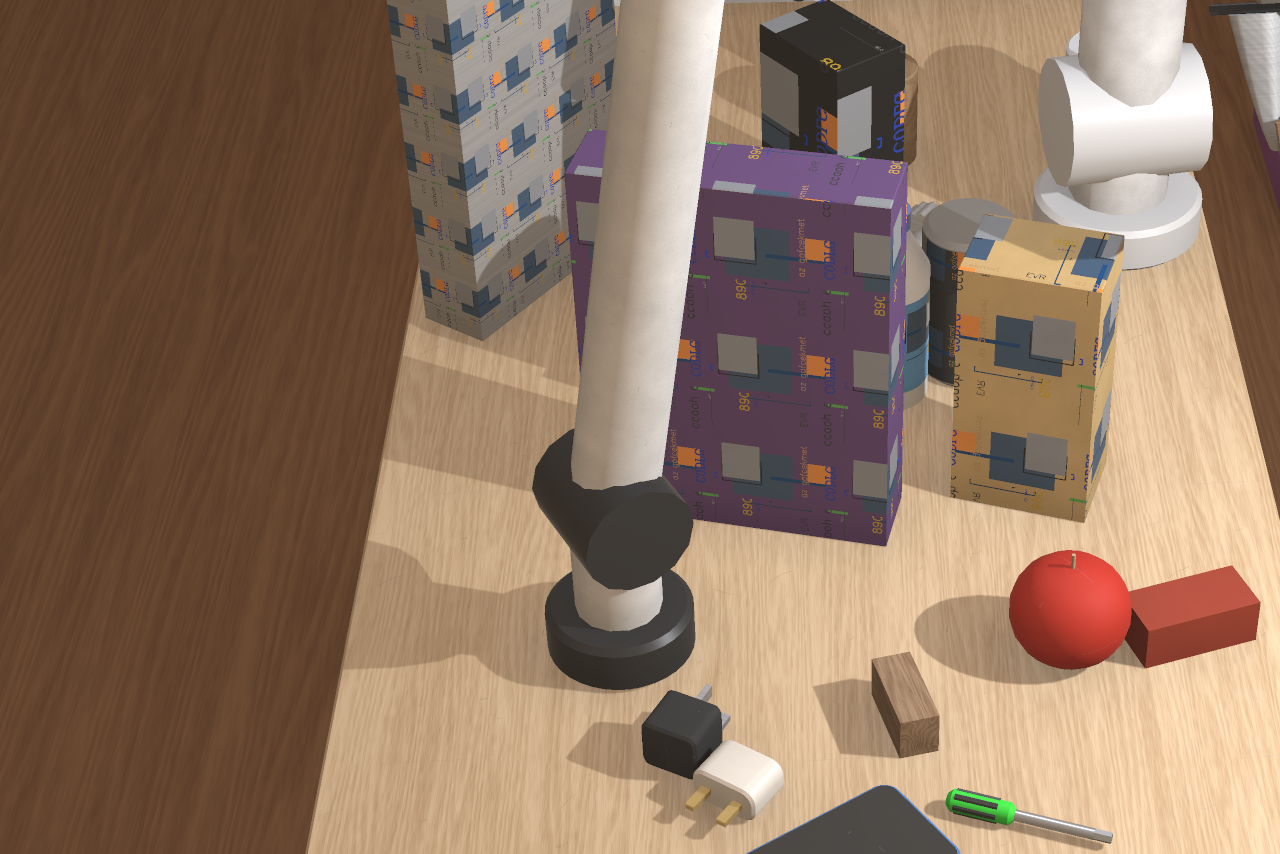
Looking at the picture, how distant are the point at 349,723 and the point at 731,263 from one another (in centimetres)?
36.8

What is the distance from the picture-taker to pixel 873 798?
1480 mm

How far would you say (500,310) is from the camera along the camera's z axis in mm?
1878

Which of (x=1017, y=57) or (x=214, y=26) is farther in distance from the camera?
(x=214, y=26)

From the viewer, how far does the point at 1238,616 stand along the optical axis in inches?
61.59

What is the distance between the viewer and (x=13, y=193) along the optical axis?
11.577 feet

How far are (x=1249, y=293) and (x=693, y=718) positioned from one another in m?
1.878

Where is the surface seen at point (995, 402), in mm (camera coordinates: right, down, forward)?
(230, -16, 1644)

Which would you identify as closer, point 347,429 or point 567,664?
point 567,664

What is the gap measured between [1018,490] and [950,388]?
0.142m

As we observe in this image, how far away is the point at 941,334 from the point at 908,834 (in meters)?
0.441

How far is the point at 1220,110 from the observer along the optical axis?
139.64 inches

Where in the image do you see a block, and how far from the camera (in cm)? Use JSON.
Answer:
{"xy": [1191, 616], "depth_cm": 155.6}

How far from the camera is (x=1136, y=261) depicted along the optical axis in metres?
1.897

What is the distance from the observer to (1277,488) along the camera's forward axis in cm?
289.3

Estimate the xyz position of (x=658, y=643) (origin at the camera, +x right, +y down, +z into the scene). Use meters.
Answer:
(0.011, 0.133, 1.558)

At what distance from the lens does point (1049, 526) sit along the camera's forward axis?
167.8cm
